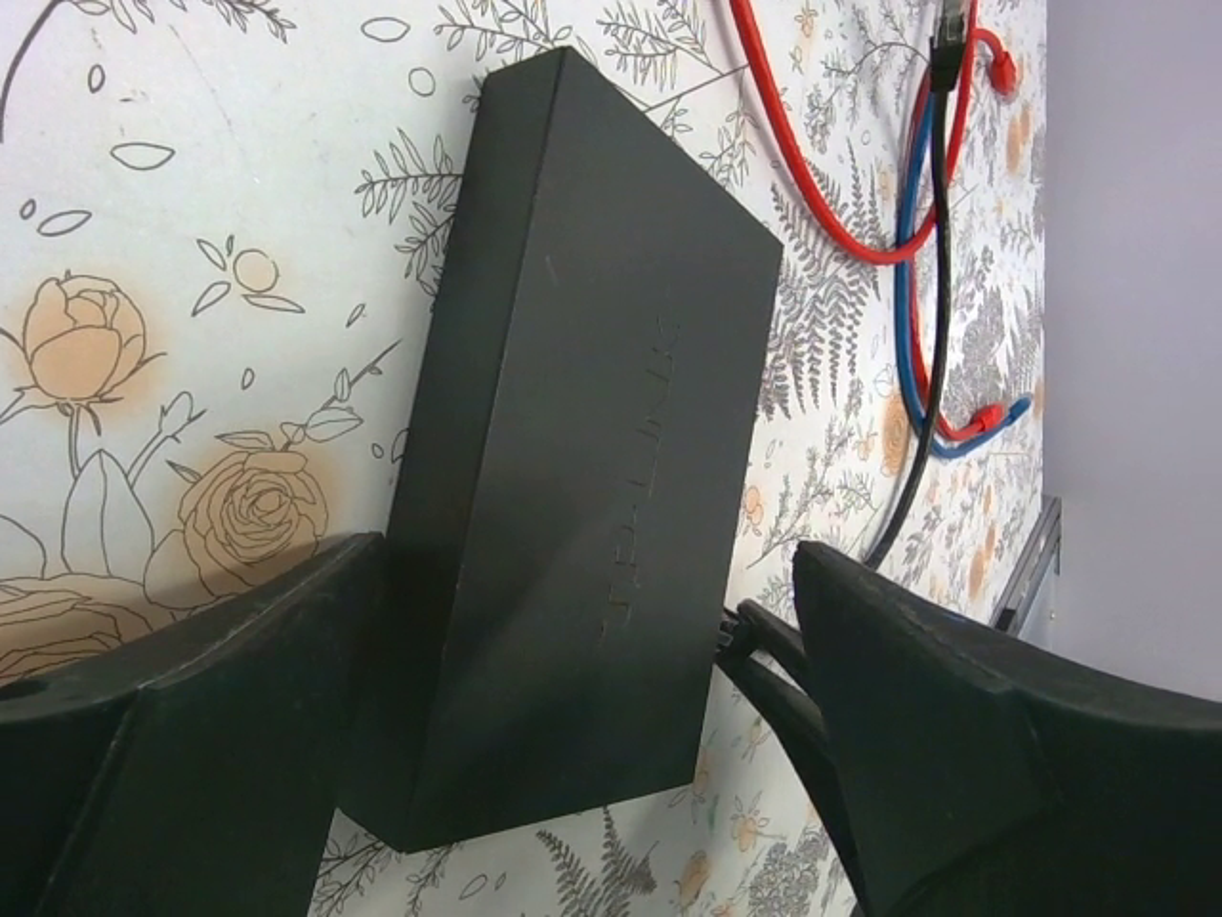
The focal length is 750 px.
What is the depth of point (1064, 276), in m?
0.66
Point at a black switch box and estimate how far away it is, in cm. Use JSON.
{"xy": [569, 491], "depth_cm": 15.9}
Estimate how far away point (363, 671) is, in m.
0.14
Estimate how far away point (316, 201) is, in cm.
13.7
